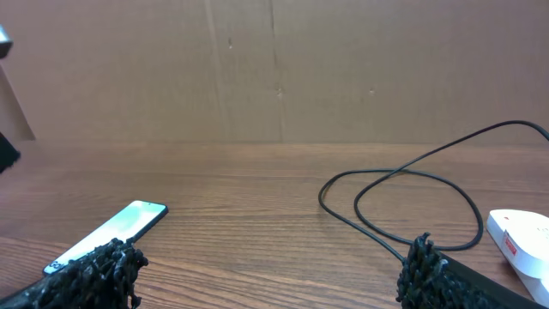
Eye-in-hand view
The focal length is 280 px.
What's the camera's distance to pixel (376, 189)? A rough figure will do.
about 45 cm
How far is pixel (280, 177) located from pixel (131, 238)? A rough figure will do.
about 26 cm
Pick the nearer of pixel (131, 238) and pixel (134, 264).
pixel (134, 264)
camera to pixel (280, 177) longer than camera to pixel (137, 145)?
nope
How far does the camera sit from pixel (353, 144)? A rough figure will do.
about 60 cm
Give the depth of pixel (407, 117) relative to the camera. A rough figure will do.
about 56 cm
